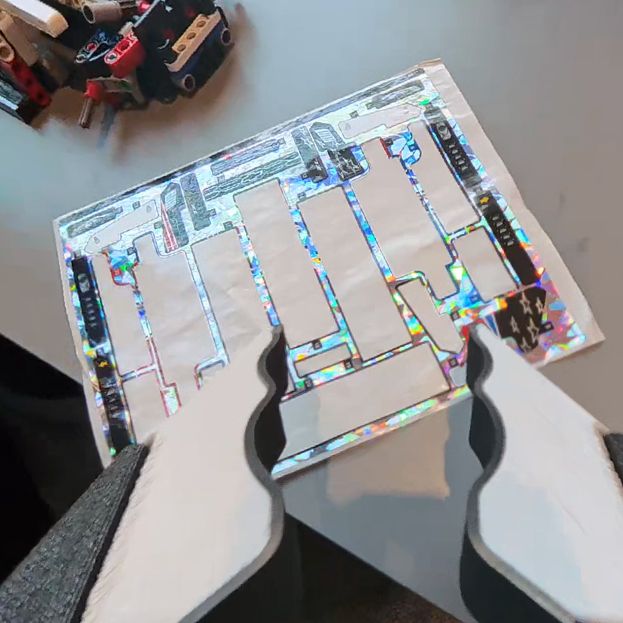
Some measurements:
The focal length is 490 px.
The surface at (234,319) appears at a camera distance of 22 cm.
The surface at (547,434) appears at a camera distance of 9 cm.
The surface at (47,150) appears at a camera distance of 29 cm.
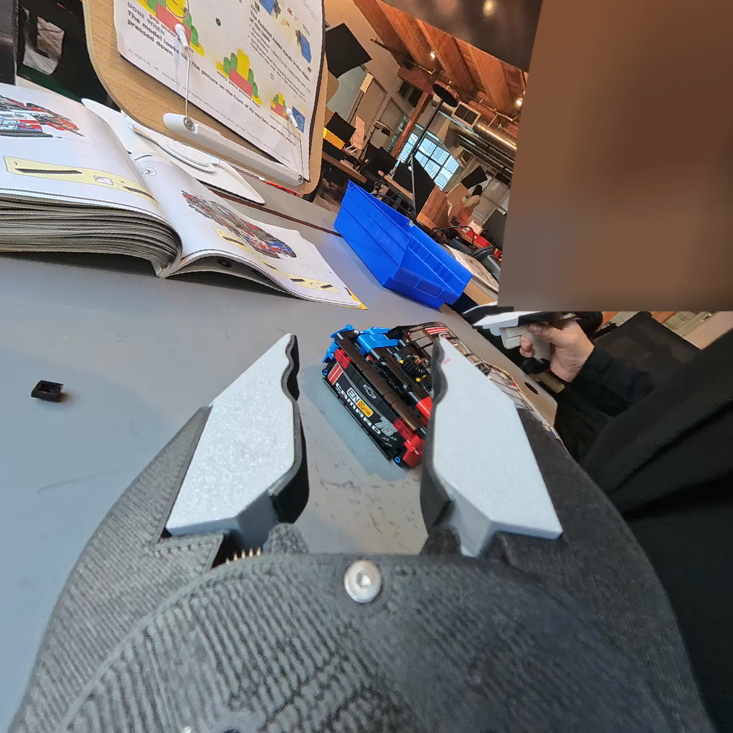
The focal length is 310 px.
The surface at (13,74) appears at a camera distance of 30 cm.
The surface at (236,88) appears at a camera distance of 40 cm.
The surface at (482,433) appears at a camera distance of 8 cm.
